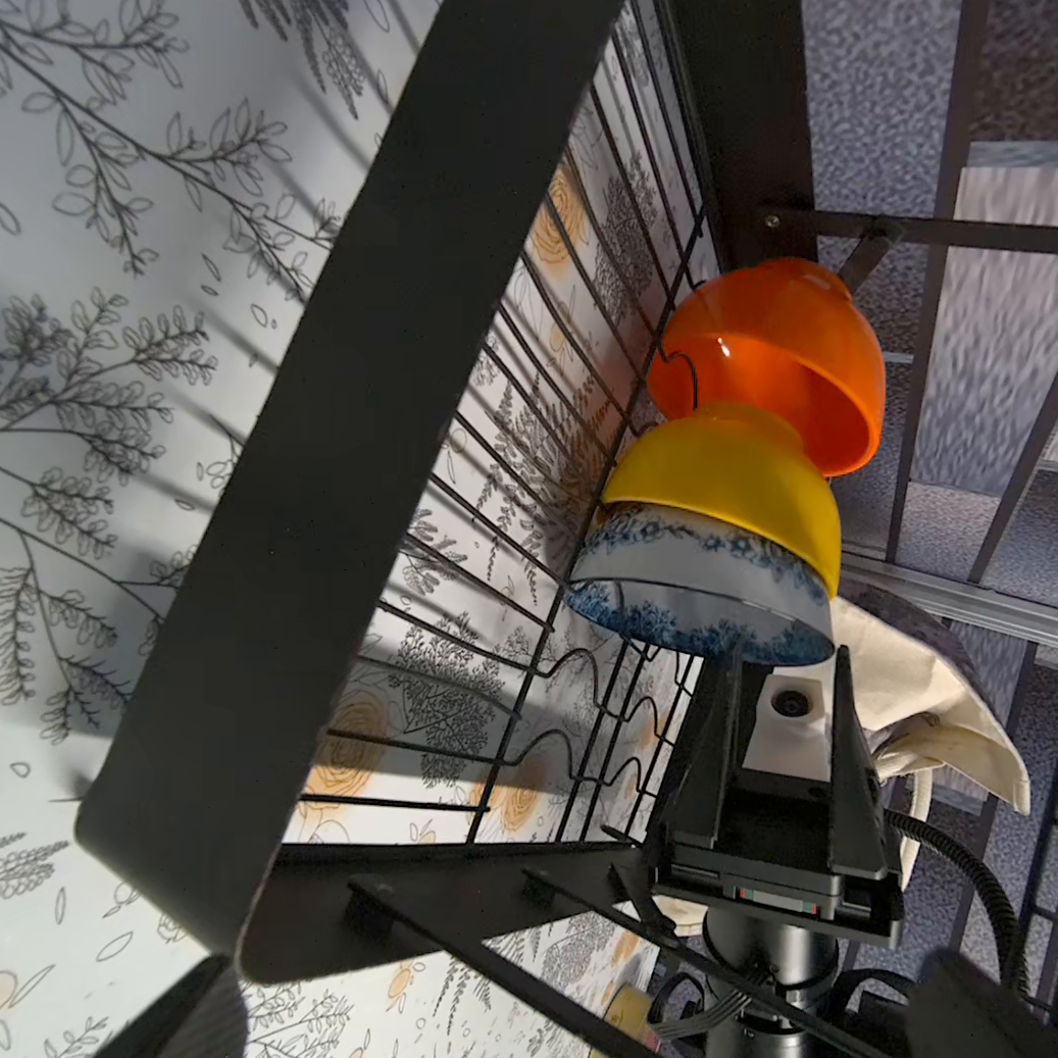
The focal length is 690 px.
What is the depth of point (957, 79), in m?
0.313
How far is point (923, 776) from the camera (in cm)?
64.7
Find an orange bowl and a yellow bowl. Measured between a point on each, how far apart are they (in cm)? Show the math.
Orange bowl: pixel (768, 339), depth ≈ 26.2 cm
Yellow bowl: pixel (720, 462), depth ≈ 26.1 cm
Difference in the image plane ≈ 4.8 cm
Depth difference = 26.2 - 26.1 = 0.1 cm
Total distance = √(difference in the image plane² + depth difference²) = √(4.8² + 0.1²) = 4.8 cm
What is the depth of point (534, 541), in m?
0.297
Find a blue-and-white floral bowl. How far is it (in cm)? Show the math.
Location: (694, 586)
Edges: (582, 553), (831, 621)
Apparent span = √((831 - 582)² + (621 - 553)²) = 258 px
Actual span ≈ 9.7 cm
Distance from the camera = focal length · actual span / apparent span = 690 · 9.7 / 258 = 25.9 cm
